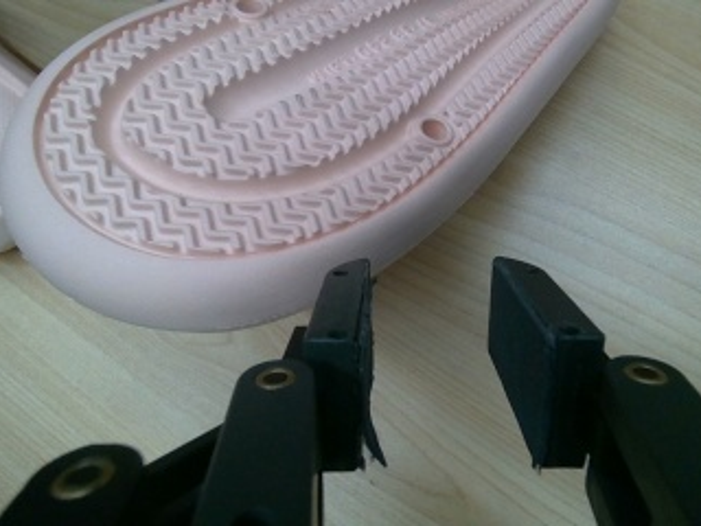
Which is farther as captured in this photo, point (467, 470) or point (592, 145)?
point (592, 145)

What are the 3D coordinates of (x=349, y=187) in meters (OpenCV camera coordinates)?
(0.000, -0.019, 0.123)

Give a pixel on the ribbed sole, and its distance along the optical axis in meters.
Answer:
(290,121), 0.128 meters

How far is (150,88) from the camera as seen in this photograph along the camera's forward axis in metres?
0.130

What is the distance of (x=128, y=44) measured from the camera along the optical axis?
13.5cm

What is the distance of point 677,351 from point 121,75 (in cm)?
21.6

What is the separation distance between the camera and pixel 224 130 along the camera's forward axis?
0.125 m

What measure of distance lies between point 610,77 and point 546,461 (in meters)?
0.207

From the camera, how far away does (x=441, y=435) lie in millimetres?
189

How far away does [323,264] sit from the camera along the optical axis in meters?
0.118

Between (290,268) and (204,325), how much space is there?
2.5 centimetres

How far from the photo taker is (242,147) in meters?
0.123

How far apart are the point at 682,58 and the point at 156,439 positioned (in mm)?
297

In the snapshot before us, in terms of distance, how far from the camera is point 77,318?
23.3 cm

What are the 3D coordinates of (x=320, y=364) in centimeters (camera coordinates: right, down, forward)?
(-0.4, 1.6, 7.6)

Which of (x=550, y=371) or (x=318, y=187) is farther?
(x=318, y=187)

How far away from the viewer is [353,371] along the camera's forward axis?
75 mm

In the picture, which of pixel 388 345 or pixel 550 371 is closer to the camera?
pixel 550 371
